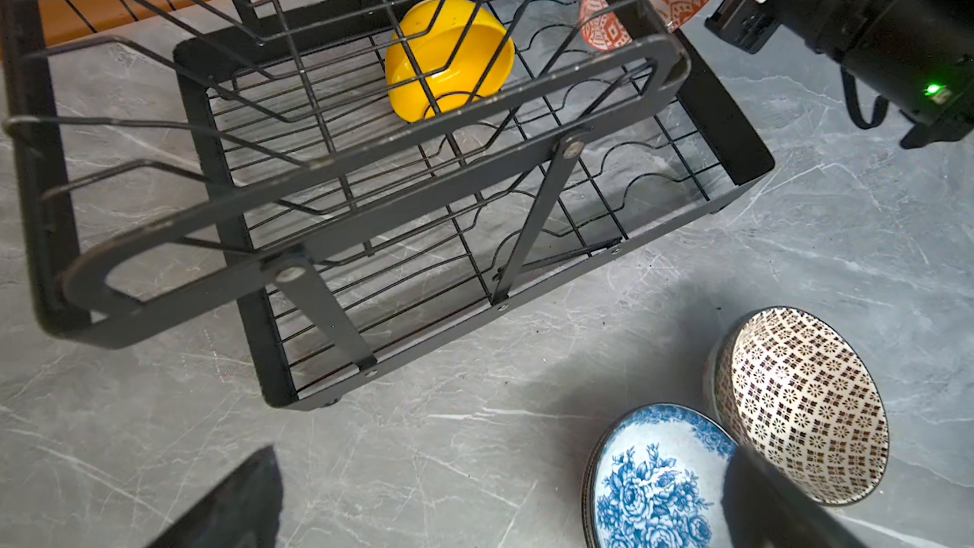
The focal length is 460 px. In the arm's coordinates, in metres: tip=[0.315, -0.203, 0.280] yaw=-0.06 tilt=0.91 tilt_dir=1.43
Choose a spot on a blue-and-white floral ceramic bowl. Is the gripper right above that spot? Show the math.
Blue-and-white floral ceramic bowl: at (656, 472)
Going straight down, the gripper lands at: (461, 454)
Offset right in the picture ~ 0.134 m
Offset up in the picture ~ -0.011 m
Picture right, in the arm's axes = (cos(yaw), sin(yaw)) = (cos(-0.06), sin(-0.06)) = (0.998, -0.060)
Picture up, in the arm's axes = (-sin(yaw), cos(yaw)) = (0.060, 0.998)
Move = offset right * picture right + offset up * picture up = 0.134 * (0.998, -0.060) + (-0.011) * (0.060, 0.998) = (0.133, -0.019) m
New position = tip + move = (0.315, -0.203) + (0.133, -0.019) = (0.448, -0.222) m
Length of the move = sqrt(0.133**2 + (-0.019)**2) = 0.134 m
Lined up (within 0.02 m)? 0.134 >= 0.02, so no
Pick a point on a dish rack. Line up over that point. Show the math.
Dish rack: at (583, 134)
Going straight down, the gripper lands at: (461, 454)
Offset right in the picture ~ 0.029 m
Offset up in the picture ~ 0.095 m
Picture right, in the arm's axes = (cos(yaw), sin(yaw)) = (cos(-0.06), sin(-0.06)) = (0.998, -0.060)
Picture up, in the arm's axes = (-sin(yaw), cos(yaw)) = (0.060, 0.998)
Move = offset right * picture right + offset up * picture up = 0.029 * (0.998, -0.060) + 0.095 * (0.060, 0.998) = (0.035, 0.093) m
New position = tip + move = (0.315, -0.203) + (0.035, 0.093) = (0.350, -0.110) m
Length of the move = sqrt(0.035**2 + 0.093**2) = 0.099 m
Lined up to begin with (within 0.02 m)? 0.099 >= 0.02, so no
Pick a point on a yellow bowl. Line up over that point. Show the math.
Yellow bowl: at (434, 29)
Going straight down, the gripper lands at: (461, 454)
Offset right in the picture ~ -0.034 m
Offset up in the picture ~ 0.262 m
Picture right, in the arm's axes = (cos(yaw), sin(yaw)) = (cos(-0.06), sin(-0.06)) = (0.998, -0.060)
Picture up, in the arm's axes = (-sin(yaw), cos(yaw)) = (0.060, 0.998)
Move = offset right * picture right + offset up * picture up = -0.034 * (0.998, -0.060) + 0.262 * (0.060, 0.998) = (-0.018, 0.264) m
New position = tip + move = (0.315, -0.203) + (-0.018, 0.264) = (0.297, 0.061) m
Length of the move = sqrt((-0.018)**2 + 0.264**2) = 0.265 m
Lined up to begin with (within 0.02 m)? 0.265 >= 0.02, so no
